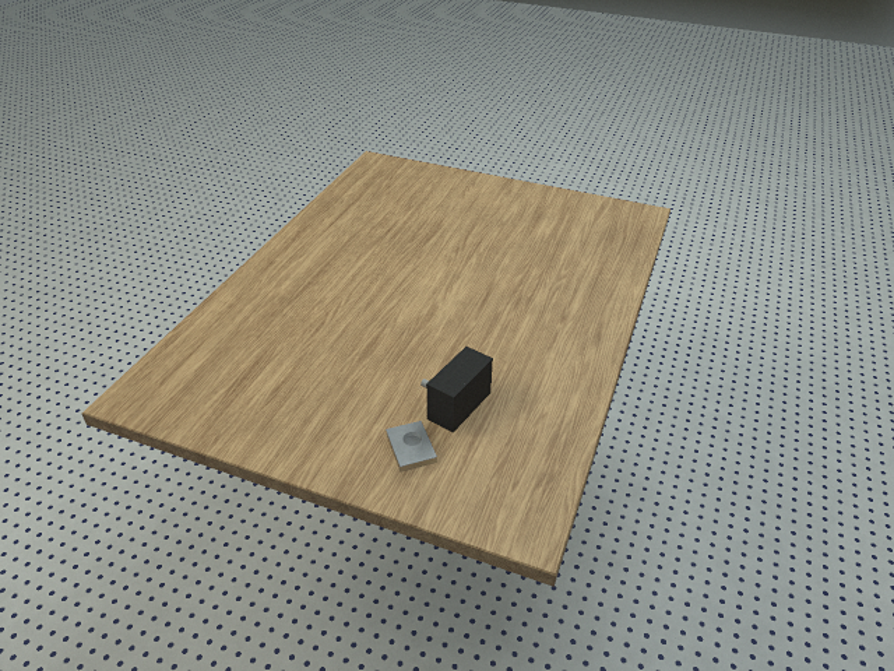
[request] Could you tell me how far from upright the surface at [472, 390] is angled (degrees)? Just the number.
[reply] 1
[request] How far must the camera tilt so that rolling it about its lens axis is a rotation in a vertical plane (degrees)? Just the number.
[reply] 40
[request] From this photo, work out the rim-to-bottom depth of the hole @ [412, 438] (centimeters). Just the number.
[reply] 1
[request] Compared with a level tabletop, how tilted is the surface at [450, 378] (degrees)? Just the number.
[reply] 0
